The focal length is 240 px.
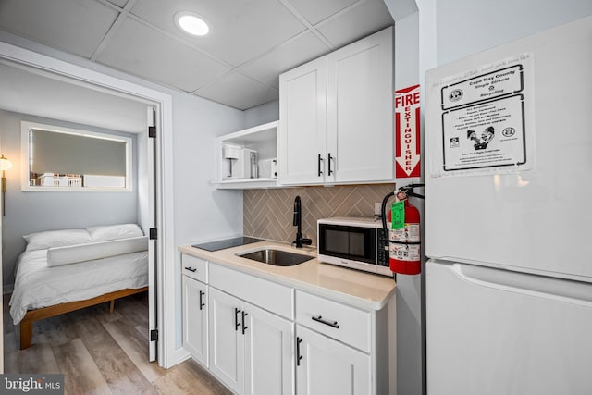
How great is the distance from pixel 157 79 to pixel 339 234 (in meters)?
1.79

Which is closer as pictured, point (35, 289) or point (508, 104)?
point (508, 104)

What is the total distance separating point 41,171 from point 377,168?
16.3ft

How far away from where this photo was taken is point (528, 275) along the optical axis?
2.14 feet

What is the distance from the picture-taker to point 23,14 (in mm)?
1207

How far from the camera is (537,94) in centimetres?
61

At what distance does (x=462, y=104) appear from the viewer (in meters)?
0.73

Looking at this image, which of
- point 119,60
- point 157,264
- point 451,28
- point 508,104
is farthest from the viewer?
point 157,264

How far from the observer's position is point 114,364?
1986 millimetres

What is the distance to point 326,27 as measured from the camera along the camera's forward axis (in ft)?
4.39

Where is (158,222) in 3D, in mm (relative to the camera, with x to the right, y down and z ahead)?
(-1129, 205, 2002)

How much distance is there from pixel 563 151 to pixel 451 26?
3.15ft

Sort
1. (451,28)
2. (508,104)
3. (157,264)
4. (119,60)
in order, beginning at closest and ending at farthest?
(508,104), (451,28), (119,60), (157,264)

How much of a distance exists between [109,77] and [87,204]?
3424 mm

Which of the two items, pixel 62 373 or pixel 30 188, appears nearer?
pixel 62 373

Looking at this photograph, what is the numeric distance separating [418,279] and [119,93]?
2267 millimetres

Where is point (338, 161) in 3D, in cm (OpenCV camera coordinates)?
(26, -22, 149)

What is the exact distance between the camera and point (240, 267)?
4.99ft

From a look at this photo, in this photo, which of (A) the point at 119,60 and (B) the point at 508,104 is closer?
(B) the point at 508,104

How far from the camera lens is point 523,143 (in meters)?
0.63

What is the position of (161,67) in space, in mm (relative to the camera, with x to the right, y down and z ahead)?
(-957, -921, 1731)

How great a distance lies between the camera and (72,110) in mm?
3221

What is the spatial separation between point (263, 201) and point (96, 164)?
369 centimetres
